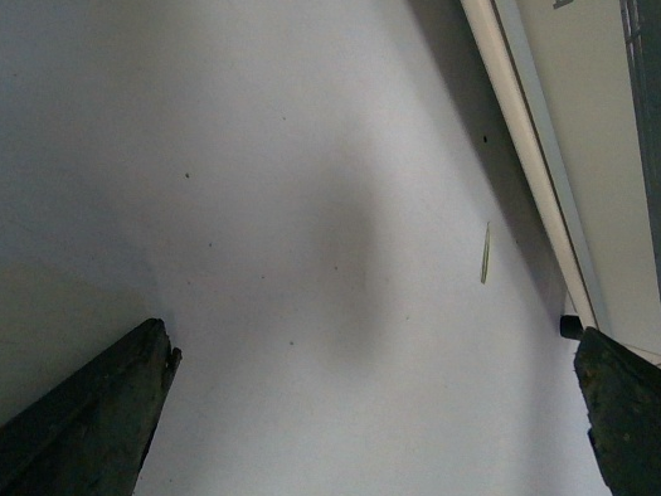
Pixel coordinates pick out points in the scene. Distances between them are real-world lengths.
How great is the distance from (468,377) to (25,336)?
20.4cm

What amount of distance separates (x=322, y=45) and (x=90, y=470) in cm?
12.1

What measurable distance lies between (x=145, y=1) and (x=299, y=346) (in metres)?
0.090

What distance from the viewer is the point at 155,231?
0.100 m

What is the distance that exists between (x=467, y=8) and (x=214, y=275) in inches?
4.77

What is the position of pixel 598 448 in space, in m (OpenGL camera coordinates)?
(0.049, -0.037, -0.093)

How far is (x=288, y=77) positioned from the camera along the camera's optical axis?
13.2cm

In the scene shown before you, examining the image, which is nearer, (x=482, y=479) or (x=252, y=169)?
(x=252, y=169)

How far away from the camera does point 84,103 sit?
0.088m

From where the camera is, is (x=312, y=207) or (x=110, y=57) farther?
(x=312, y=207)

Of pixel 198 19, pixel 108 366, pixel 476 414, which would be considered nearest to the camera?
pixel 108 366

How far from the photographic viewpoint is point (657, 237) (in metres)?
0.216

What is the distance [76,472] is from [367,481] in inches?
4.73

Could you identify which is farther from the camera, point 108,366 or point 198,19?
point 198,19

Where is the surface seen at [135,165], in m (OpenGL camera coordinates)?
(-0.038, 0.016, -0.096)

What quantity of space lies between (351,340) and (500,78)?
0.104 m

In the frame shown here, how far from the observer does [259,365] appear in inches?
4.96

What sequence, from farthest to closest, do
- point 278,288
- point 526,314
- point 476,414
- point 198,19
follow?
point 526,314
point 476,414
point 278,288
point 198,19

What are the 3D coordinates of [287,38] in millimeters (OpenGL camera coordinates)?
(-11, 55, -131)

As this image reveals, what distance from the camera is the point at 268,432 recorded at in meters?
0.130

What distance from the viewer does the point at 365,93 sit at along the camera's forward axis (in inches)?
6.45

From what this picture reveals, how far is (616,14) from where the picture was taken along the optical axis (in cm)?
14.9

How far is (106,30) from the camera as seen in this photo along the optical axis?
9.1 centimetres
